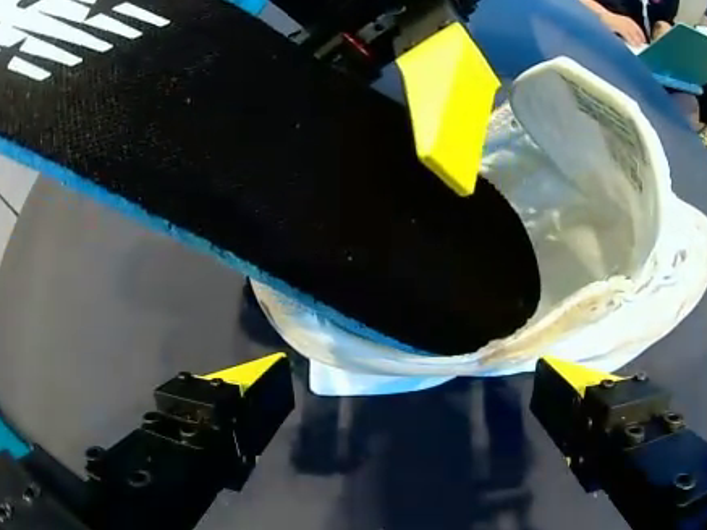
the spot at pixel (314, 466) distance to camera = 0.173 meters
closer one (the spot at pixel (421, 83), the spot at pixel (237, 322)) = the spot at pixel (421, 83)
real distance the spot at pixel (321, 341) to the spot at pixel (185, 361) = 0.137 meters
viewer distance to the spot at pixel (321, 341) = 0.132 meters
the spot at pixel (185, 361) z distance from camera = 0.211 meters
